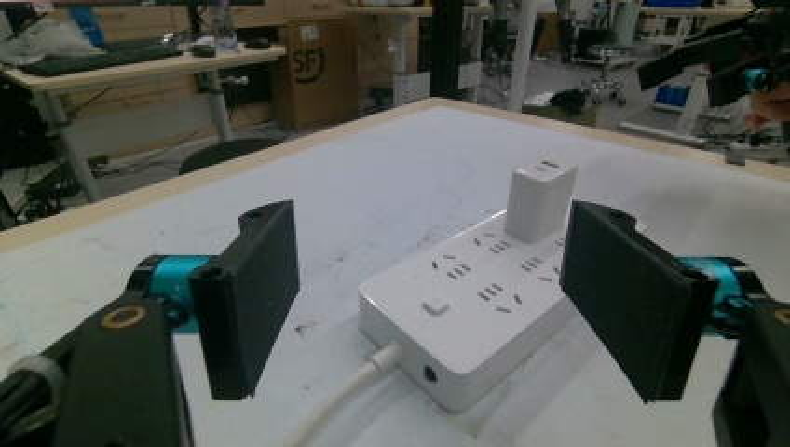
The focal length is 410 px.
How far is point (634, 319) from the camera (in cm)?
7.9
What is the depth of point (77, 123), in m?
1.50
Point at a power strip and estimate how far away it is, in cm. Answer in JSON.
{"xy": [470, 302], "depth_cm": 23.1}
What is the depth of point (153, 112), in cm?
166.4
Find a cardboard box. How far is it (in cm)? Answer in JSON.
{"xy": [313, 75], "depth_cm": 254.6}
